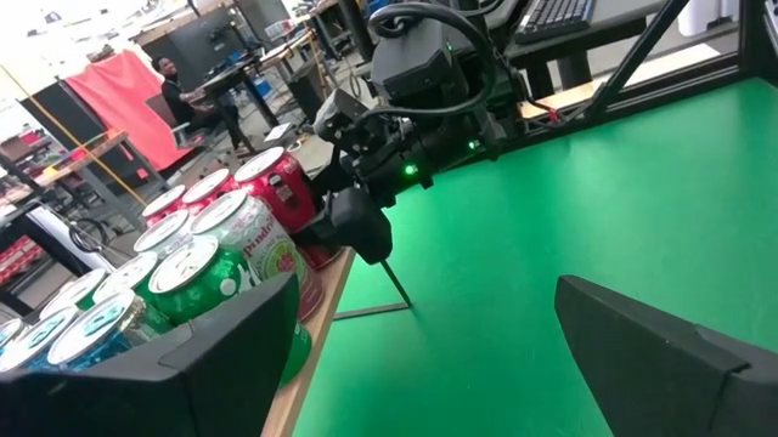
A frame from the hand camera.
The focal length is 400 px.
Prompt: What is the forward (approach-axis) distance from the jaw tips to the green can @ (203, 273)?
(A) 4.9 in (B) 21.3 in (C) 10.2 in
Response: A

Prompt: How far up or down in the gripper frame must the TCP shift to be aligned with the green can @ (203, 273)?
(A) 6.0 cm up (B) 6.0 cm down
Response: B

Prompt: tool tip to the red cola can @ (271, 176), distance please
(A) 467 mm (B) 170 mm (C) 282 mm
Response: C

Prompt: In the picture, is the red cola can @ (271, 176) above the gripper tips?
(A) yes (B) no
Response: A

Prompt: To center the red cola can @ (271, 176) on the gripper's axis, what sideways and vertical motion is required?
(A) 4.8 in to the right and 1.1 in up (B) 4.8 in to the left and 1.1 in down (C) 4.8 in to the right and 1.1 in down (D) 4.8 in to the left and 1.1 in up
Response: B

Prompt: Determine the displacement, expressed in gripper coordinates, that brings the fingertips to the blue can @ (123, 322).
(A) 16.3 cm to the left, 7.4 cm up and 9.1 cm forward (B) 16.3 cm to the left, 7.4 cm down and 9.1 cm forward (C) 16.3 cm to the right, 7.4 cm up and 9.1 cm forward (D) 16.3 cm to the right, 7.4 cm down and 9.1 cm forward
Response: B

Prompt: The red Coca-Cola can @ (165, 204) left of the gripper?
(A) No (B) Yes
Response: B

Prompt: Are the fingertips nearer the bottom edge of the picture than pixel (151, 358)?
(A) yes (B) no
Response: B

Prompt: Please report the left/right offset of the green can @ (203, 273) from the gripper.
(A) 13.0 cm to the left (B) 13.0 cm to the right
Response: A

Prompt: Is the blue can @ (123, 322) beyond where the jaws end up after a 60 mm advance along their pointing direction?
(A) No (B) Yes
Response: B

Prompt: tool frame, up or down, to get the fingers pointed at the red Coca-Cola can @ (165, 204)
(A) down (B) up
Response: A

